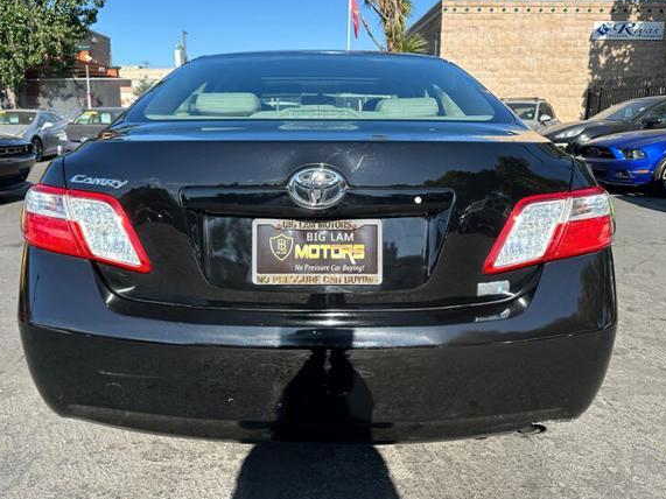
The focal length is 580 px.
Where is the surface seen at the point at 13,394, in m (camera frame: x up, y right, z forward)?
(-0.73, -1.60, 2.84)

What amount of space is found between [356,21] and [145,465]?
2118 cm

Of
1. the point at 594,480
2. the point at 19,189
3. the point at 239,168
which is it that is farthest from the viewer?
the point at 19,189

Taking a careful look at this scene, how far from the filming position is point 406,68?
300cm

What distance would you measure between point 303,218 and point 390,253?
0.90 feet

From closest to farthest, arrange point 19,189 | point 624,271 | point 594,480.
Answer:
point 594,480 → point 624,271 → point 19,189

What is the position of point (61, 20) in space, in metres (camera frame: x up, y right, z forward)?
(9.08, -10.76, 22.63)

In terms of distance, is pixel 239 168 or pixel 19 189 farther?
pixel 19 189

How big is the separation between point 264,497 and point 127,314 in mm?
911

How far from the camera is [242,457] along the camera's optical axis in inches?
92.8

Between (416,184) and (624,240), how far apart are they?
18.7 feet

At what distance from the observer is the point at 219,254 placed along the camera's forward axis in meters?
1.69

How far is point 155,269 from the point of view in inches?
67.0

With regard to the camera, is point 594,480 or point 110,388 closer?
point 110,388

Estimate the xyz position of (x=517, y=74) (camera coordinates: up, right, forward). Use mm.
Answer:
(7164, 7514, 23821)

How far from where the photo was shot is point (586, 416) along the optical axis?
9.01 ft

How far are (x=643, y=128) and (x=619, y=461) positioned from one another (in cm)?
1055

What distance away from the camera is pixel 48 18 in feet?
73.2

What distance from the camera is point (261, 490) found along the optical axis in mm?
2150

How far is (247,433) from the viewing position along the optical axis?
5.67ft

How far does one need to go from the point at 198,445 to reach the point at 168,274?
1080mm

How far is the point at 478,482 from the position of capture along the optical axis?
2.24 metres
